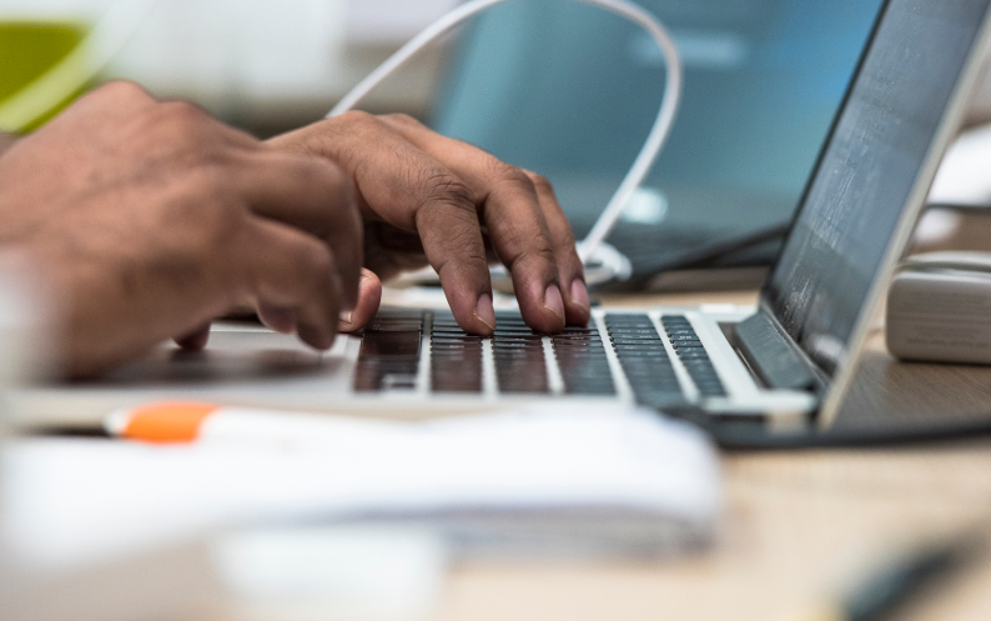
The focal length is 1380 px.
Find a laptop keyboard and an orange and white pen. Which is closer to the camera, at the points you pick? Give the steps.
Laptop keyboard: pixel (532, 356), depth ≈ 44.8 cm
Orange and white pen: pixel (239, 424), depth ≈ 34.8 cm
Compare the depths: 34.8 < 44.8
Closer to the camera: orange and white pen
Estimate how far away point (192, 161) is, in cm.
40.4
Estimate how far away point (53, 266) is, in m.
0.378
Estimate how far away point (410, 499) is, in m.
0.313
